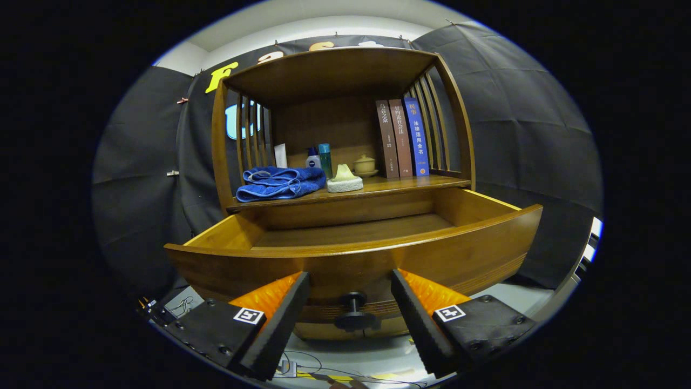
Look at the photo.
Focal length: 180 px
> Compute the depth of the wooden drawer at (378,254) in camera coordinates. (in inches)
5.3 inches.
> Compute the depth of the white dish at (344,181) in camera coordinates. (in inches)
14.0 inches.
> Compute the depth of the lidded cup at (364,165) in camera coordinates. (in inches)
21.4 inches.
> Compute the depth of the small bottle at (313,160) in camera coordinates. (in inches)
23.0 inches.
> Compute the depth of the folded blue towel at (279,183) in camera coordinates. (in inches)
14.2 inches.
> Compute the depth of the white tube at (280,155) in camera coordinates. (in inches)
22.1 inches.
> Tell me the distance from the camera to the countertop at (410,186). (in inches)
12.9 inches.
